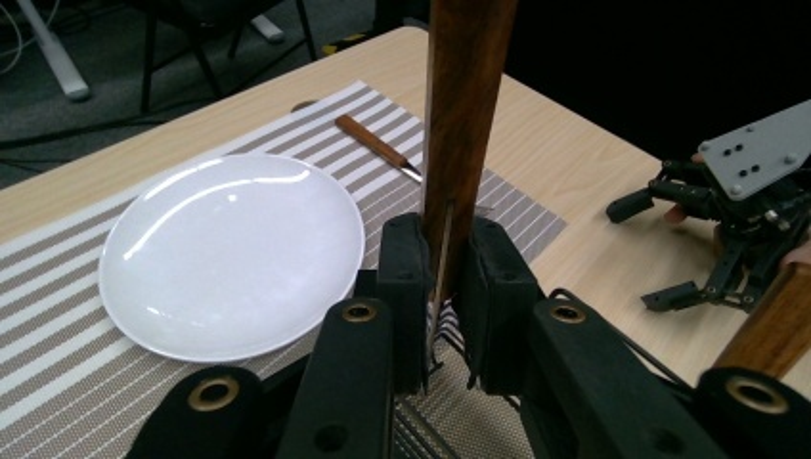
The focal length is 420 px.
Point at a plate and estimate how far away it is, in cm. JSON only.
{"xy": [230, 253], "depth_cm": 33.9}
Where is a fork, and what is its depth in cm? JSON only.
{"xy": [377, 148], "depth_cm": 42.7}
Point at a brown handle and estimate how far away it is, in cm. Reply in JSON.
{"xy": [463, 106], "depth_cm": 6.9}
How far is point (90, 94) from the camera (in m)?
1.444
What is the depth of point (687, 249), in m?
0.389
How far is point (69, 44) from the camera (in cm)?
162.8
